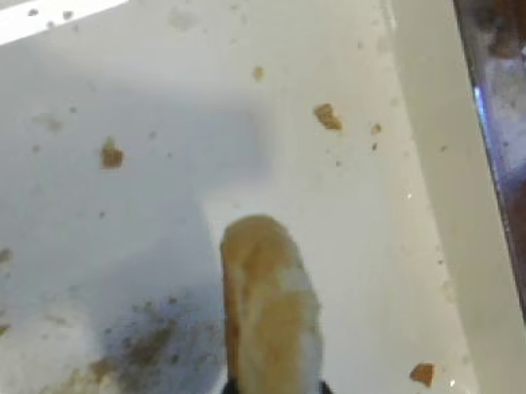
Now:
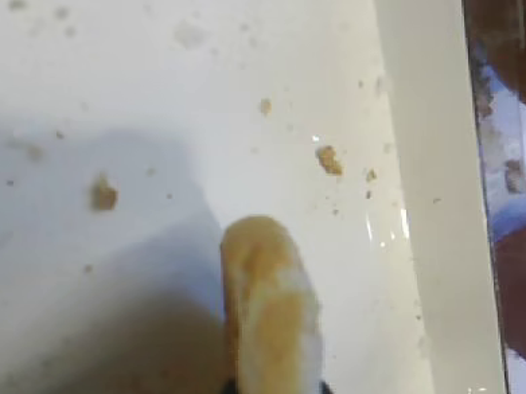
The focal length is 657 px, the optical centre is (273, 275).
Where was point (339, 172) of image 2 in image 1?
[339, 127]
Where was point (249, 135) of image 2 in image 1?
[243, 99]
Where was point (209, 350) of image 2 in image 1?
[214, 283]
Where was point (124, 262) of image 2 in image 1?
[132, 209]
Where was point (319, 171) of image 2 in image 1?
[317, 127]
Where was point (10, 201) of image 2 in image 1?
[35, 162]
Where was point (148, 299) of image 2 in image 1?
[155, 239]
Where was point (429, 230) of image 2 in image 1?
[441, 178]
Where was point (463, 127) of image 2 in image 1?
[459, 77]
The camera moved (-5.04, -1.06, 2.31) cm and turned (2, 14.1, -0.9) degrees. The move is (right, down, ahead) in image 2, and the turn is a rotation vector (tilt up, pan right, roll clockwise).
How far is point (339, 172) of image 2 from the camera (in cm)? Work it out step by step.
In image 1: (339, 127)
Lens distortion: small
Without the rotation = (339, 127) rotated by (-2, -14.1, 0.9) degrees = (179, 150)
Shift in x = 179 - 339 = -160 px
Pixels from centre = 179 - 273 = -94 px
Depth = (focal length · move right - pixels from centre · move ahead) / shift = (657 · (-5.04) - (-94) · 2.31) / (-160) = (-3311.28 - (-217.14)) / (-160) = -3094.14 / (-160) = 19.3 cm
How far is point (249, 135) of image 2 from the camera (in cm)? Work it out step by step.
In image 1: (243, 99)
Lens distortion: small
Without the rotation = (243, 99) rotated by (-2, -14.1, 0.9) degrees = (79, 115)
Shift in x = 79 - 249 = -170 px
Pixels from centre = 79 - 273 = -194 px
Depth = (focal length · move right - pixels from centre · move ahead) / shift = (657 · (-5.04) - (-194) · 2.31) / (-170) = (-3311.28 - (-448.14)) / (-170) = -2863.14 / (-170) = 16.8 cm
